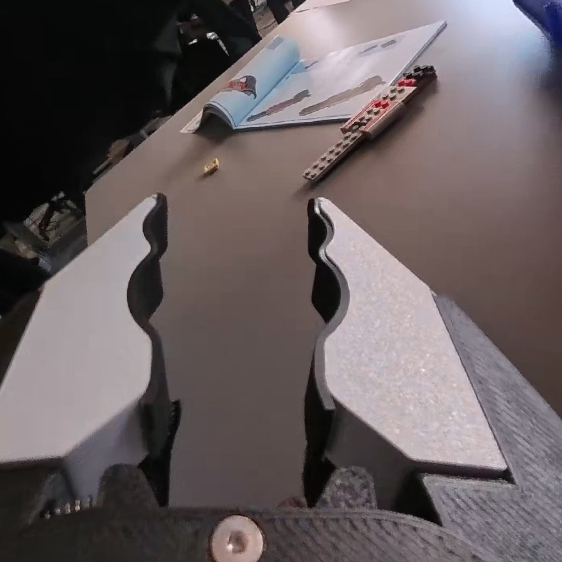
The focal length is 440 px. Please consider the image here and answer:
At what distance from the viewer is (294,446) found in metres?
0.190

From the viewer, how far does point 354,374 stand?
80 millimetres

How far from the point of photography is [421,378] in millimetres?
81

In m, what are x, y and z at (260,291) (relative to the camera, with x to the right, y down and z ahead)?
(-0.015, 0.004, 0.269)

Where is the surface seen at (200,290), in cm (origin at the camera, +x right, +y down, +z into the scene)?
(-5.9, 0.5, 30.8)

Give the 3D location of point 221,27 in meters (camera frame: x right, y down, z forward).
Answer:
(-0.226, -0.923, 1.504)

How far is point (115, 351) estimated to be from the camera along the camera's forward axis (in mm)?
78

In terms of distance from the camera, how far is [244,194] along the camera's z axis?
1.217 ft

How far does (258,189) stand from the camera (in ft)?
1.188

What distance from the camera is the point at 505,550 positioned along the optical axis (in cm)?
6.1

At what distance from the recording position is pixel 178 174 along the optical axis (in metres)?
0.500

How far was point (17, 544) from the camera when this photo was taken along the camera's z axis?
0.165ft
